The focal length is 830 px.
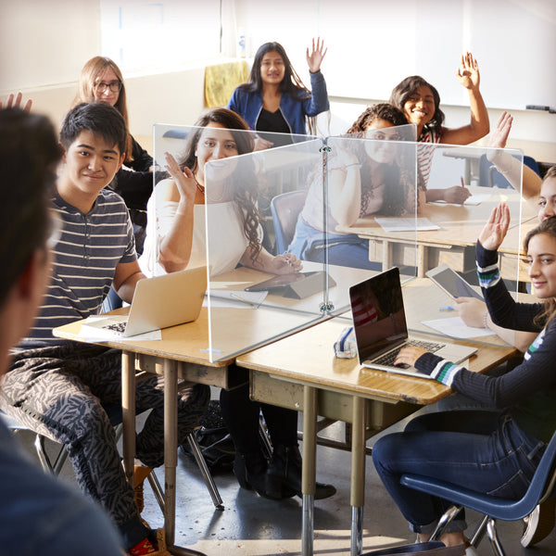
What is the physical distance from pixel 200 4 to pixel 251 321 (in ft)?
18.6

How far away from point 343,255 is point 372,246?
0.35 feet

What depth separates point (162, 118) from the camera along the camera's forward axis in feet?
22.3

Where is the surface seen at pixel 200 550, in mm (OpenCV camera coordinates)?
(-227, 799, 2420)

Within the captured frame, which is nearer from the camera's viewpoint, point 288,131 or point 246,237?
point 246,237

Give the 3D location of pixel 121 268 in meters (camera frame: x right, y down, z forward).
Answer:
(-0.49, -0.03, 2.62)

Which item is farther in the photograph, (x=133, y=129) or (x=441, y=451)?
(x=133, y=129)

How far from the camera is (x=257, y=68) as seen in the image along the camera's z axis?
14.8 ft

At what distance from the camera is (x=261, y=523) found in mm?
2564

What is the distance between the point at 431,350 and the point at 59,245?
3.69ft

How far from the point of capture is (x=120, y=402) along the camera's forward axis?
7.97 ft

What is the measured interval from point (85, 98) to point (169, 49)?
11.1ft

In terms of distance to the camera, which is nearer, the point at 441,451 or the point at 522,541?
the point at 441,451

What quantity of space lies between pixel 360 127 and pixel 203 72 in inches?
167

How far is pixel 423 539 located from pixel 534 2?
544 cm

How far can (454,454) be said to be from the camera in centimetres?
201

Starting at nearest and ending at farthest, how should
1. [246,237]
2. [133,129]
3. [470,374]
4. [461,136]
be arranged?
[470,374]
[246,237]
[461,136]
[133,129]

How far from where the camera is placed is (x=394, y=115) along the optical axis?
331cm

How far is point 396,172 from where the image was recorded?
2.77 m

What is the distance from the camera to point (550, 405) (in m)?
1.92

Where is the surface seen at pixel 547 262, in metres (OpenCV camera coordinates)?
(0.66, -0.04, 2.02)

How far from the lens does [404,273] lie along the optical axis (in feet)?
9.16

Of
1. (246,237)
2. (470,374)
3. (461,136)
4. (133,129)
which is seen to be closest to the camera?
(470,374)
